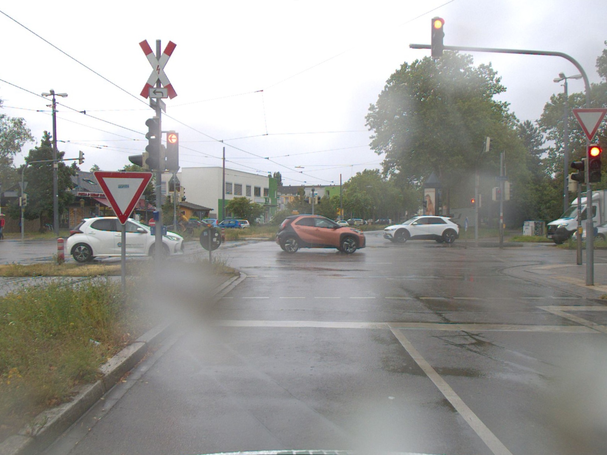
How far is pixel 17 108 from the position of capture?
8.28 m

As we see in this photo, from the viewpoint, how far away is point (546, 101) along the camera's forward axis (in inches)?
578

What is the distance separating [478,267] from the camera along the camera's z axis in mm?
19528

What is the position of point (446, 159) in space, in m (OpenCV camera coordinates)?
(13.67, -6.23, 58.82)

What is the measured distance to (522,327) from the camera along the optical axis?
355 inches

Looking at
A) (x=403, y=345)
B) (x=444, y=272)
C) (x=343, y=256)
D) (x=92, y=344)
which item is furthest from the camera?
(x=343, y=256)

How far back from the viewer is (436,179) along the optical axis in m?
51.4

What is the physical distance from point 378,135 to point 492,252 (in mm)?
35188

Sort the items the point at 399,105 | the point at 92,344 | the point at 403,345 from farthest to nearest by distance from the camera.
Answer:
the point at 399,105 > the point at 403,345 > the point at 92,344

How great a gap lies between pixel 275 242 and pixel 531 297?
45.9 feet

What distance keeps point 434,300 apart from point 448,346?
419 centimetres

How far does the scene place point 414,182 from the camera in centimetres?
6623

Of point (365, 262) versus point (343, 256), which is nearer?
point (365, 262)

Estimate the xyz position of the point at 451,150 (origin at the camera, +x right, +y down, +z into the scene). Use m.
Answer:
(12.93, -6.44, 53.82)

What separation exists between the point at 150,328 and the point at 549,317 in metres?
6.27

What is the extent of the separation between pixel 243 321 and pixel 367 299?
323 centimetres

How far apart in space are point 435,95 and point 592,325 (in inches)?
1891

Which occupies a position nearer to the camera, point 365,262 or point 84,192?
point 84,192

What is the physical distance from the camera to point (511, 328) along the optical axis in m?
8.79

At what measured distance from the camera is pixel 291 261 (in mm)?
25235

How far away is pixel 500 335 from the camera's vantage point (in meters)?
8.33

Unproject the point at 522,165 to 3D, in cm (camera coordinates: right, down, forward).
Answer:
(1965, -532, 5530)
